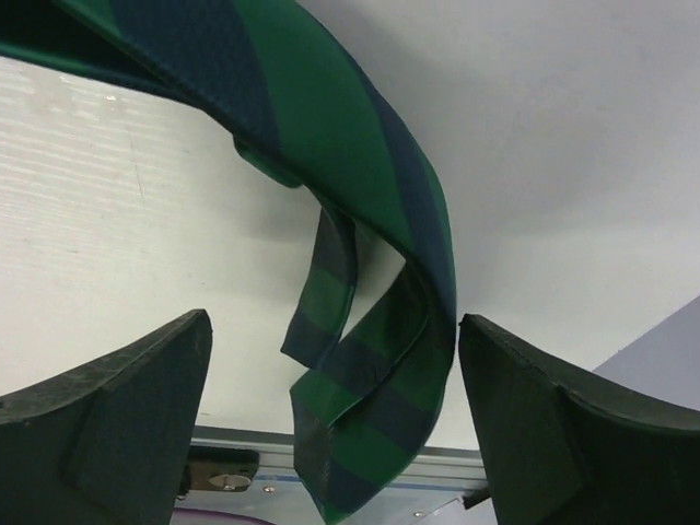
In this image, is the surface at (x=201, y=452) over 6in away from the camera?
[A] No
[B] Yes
[B] Yes
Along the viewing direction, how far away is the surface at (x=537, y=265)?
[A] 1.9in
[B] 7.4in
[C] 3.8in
[B] 7.4in
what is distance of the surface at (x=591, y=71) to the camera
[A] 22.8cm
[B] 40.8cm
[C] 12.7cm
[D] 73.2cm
[C] 12.7cm
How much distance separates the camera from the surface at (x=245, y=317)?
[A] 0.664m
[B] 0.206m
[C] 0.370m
[B] 0.206m
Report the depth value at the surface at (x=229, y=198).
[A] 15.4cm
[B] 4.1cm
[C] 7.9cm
[A] 15.4cm
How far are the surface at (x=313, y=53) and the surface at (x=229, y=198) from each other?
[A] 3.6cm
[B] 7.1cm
[B] 7.1cm
